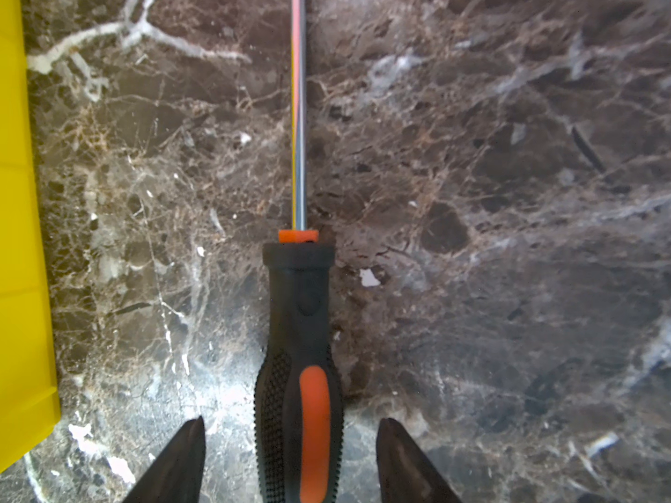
(1) How far does the spot at pixel (x=106, y=491) lie from the point of view of this shot (mm)? Tell me briefly.
Solution: It's roughly 131 millimetres from the lens.
(2) How far is the spot at pixel (x=342, y=189) located from the spot at pixel (x=573, y=462) (mm)? Tell me briefly.
Solution: Around 121 millimetres, point to point.
(3) Along the viewing direction, how far away is the spot at pixel (x=556, y=322) (mm)? Tell me briefly.
Solution: 120 millimetres.
(4) Along the viewing direction, how far away is the spot at pixel (x=556, y=464) (mm)? Tell me briefly.
Solution: Approximately 125 millimetres.
(5) is the spot at pixel (x=573, y=462) closer than 50 millimetres to the camera
Solution: No
(6) does the spot at pixel (x=186, y=322) sit further than 200 millimetres away from the lens
Solution: No
(7) What is the distance between the camera and the spot at pixel (x=342, y=189) (mm)? Tell me briefly.
Solution: Depth: 116 millimetres.
